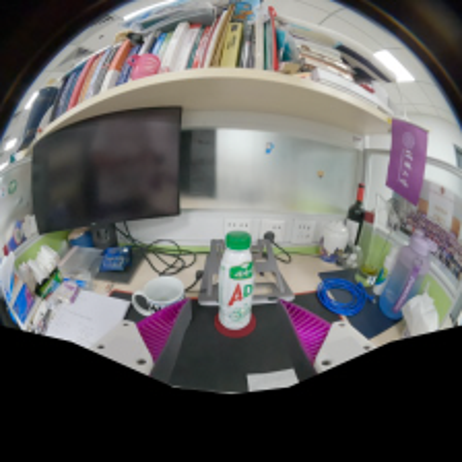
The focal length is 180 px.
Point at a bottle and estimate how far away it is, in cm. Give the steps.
Pixel: (236, 267)
Edge pixels: (219, 280), (252, 280)
Size in the image = 252 - 219 = 33 px
Actual size ≈ 5.5 cm
Depth = focal length × actual size / size in the image = 180 × 5.5 / 33 = 30.0 cm
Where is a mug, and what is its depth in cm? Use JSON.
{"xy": [161, 291], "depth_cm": 33.4}
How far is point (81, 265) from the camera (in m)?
0.38
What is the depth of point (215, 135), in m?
0.50
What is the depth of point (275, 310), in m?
0.38
